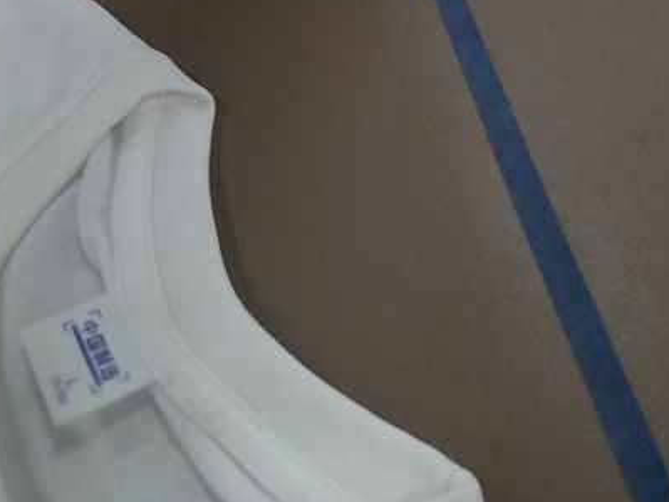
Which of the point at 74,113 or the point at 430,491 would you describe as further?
the point at 74,113

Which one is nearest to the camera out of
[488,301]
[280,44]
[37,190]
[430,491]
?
[430,491]

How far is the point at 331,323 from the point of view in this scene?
200 mm

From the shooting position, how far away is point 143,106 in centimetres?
24.8

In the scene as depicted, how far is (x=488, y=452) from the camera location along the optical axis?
176 millimetres

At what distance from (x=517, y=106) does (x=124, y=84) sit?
0.411 feet

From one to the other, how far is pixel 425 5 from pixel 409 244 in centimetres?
9.6

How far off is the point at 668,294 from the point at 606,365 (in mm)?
26

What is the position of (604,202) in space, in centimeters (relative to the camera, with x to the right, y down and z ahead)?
(7.4, -1.3, 20.8)

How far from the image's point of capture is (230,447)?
185mm

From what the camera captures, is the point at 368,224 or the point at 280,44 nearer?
the point at 368,224

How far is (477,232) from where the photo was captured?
0.683 feet

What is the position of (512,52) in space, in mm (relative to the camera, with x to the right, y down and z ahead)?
(57, -63, 242)

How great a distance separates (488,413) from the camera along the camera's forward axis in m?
0.181

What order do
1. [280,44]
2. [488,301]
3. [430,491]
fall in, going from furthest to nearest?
1. [280,44]
2. [488,301]
3. [430,491]

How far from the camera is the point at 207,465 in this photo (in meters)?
0.184

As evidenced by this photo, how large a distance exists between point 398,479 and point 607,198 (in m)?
0.095

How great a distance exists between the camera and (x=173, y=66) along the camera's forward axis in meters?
0.255

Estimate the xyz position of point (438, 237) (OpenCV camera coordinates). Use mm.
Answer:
(28, -4, 209)

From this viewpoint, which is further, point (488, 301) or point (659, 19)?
point (659, 19)

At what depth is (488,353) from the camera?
0.189 metres

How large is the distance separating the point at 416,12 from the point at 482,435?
14.7 cm

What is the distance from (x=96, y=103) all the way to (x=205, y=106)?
1.41 inches
